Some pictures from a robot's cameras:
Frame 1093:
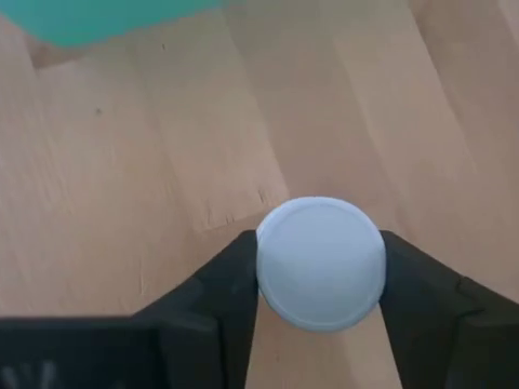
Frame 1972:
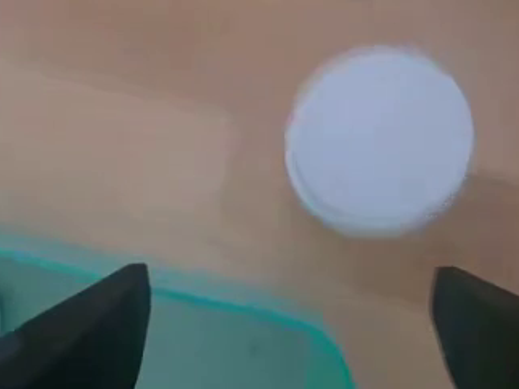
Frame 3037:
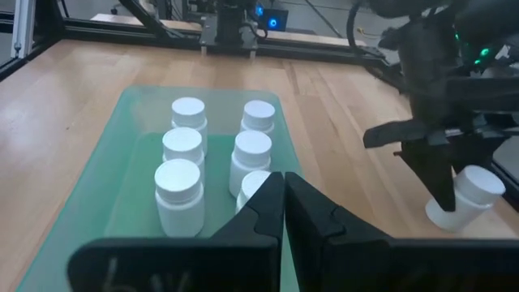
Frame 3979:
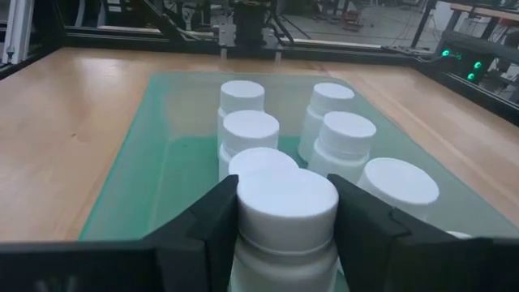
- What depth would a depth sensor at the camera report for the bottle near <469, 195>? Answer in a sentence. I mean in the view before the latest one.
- Seen from the camera, the bottle near <469, 195> lies at a depth of 260mm.
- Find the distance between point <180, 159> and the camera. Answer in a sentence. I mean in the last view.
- As far as I can tell, point <180, 159> is 240mm from the camera.
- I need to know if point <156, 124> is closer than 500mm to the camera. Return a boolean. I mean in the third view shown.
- true
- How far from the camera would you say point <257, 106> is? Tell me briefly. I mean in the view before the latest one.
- The range from the camera to point <257, 106> is 303mm.
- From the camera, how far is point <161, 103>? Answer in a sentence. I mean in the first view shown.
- Seen from the camera, point <161, 103> lies at a depth of 169mm.
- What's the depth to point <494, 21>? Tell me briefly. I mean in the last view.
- Point <494, 21> is at a depth of 3212mm.
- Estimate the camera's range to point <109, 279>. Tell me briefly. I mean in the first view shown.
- The distance between the lens and point <109, 279> is 157mm.
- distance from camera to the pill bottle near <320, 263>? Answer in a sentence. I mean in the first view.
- Looking through the camera, the pill bottle near <320, 263> is about 89mm away.
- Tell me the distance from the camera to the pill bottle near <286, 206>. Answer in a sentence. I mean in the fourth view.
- The image puts the pill bottle near <286, 206> at a depth of 82mm.
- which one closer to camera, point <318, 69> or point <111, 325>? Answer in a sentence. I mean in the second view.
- Between point <318, 69> and point <111, 325>, the lens is nearest to point <111, 325>.
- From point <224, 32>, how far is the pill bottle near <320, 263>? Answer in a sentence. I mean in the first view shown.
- The straight-line distance between point <224, 32> and the pill bottle near <320, 263> is 135mm.
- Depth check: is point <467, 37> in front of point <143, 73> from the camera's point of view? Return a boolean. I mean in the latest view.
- false
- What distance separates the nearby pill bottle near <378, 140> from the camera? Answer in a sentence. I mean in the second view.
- The nearby pill bottle near <378, 140> is at a depth of 105mm.
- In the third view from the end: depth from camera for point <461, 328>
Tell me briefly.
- The z-distance from the camera to point <461, 328> is 94mm.
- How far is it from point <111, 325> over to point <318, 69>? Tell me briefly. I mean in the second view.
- From point <111, 325> to point <318, 69> it is 122mm.
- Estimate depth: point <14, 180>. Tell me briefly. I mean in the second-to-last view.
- The estimated depth of point <14, 180> from the camera is 269mm.
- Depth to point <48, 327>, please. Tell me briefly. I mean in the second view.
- Point <48, 327> has a depth from the camera of 74mm.
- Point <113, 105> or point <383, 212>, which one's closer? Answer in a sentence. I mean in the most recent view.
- Between point <113, 105> and point <383, 212>, the nearer to the camera turns out to be point <383, 212>.
